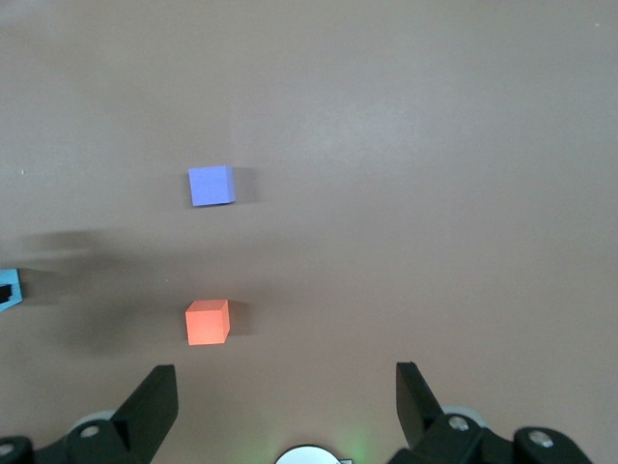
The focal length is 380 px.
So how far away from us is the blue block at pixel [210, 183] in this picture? Approximately 60.5 cm.
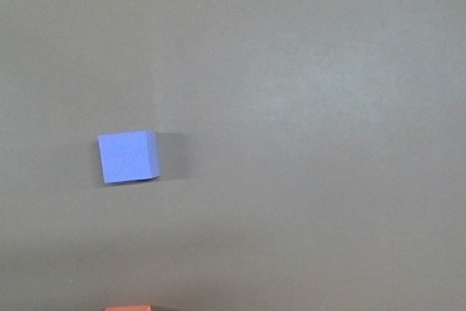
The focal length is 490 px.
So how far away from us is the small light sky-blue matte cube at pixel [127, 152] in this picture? Approximately 61.6 cm.
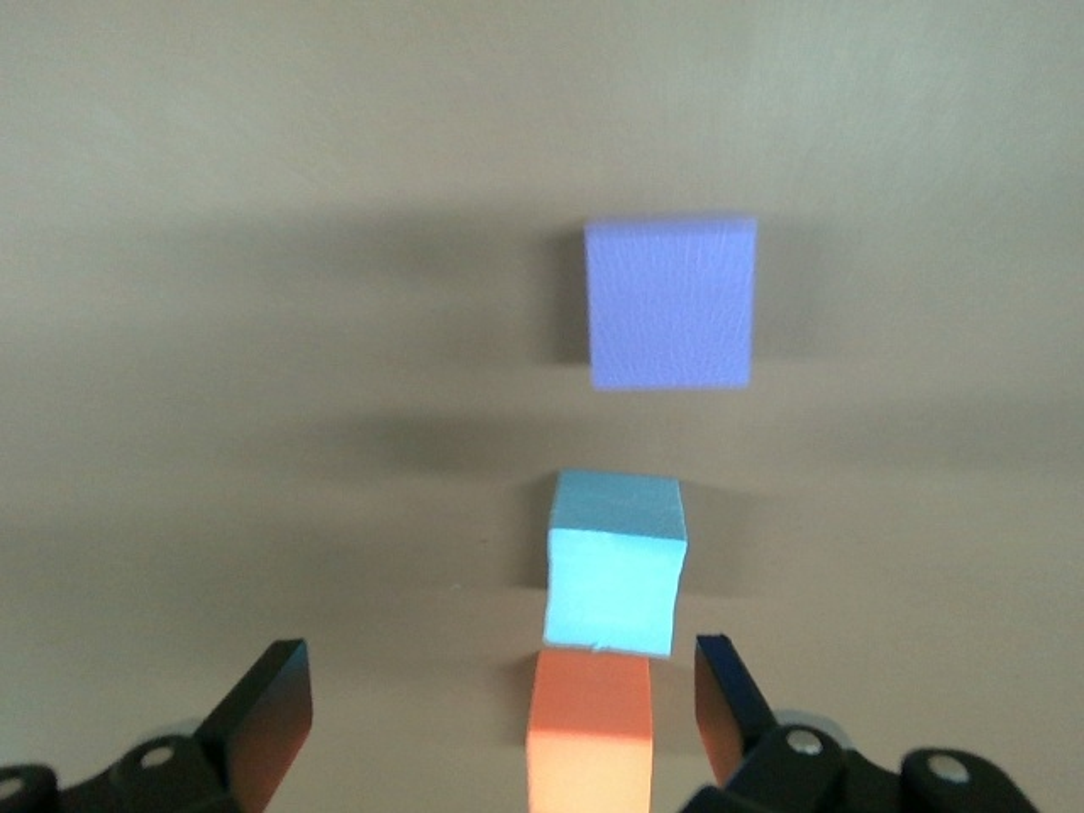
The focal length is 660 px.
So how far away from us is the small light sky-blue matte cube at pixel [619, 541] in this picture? Approximately 27.2 cm.
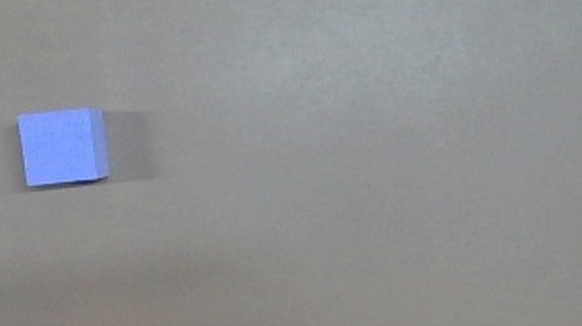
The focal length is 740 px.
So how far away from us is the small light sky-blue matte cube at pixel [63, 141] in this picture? Approximately 61.6 cm.
